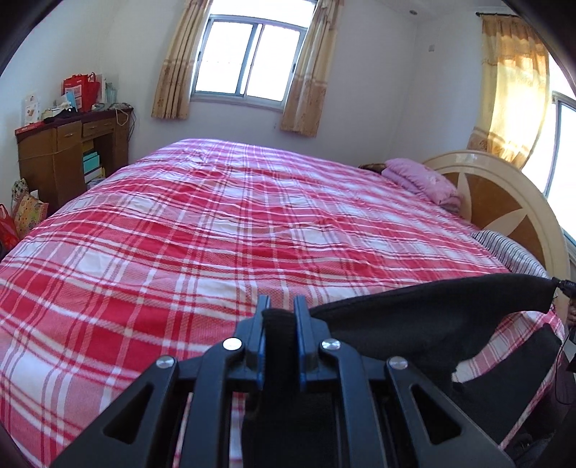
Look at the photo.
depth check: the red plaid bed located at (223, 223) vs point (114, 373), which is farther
The red plaid bed located at (223, 223)
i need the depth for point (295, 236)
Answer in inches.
15.8 inches
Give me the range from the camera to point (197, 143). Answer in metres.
1.011 metres
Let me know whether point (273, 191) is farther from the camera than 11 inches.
Yes
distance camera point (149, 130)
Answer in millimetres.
1725 millimetres
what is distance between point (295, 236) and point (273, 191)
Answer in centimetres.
22.1 centimetres
